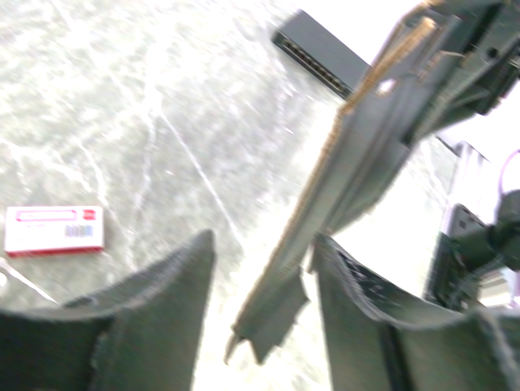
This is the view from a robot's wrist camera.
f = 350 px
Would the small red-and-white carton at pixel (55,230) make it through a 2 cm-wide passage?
no
